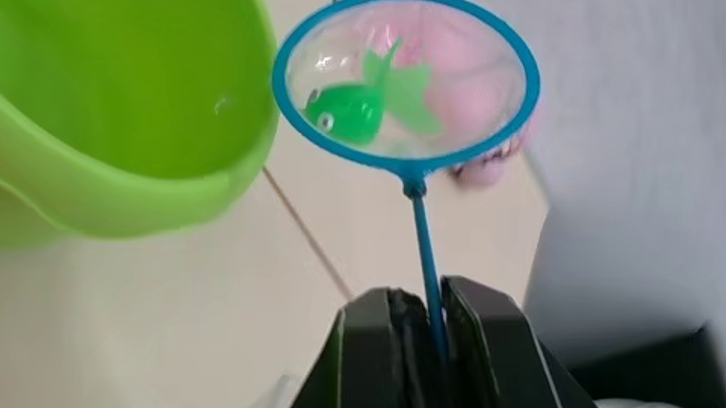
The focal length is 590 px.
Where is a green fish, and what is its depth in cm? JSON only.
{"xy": [348, 111], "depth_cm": 17.1}
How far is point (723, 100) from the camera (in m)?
0.64
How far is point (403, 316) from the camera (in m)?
0.08
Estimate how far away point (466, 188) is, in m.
0.58
